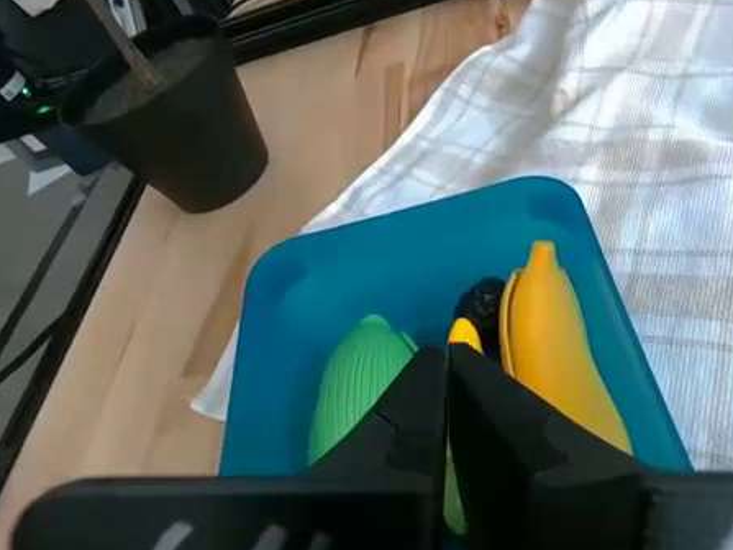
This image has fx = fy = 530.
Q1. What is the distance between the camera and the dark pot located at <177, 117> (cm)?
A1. 34.0cm

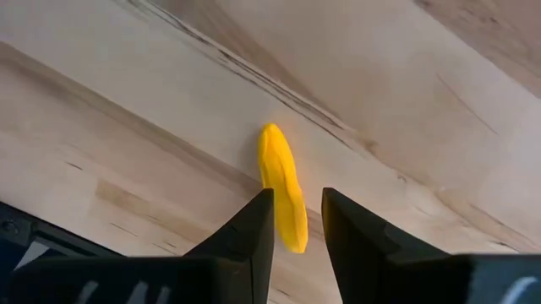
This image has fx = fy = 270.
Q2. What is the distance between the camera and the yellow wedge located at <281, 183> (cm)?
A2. 11.7cm

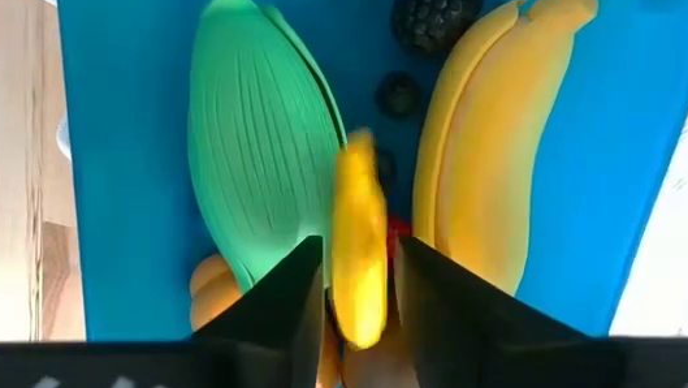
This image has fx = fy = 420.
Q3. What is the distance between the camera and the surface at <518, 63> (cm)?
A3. 11.2cm

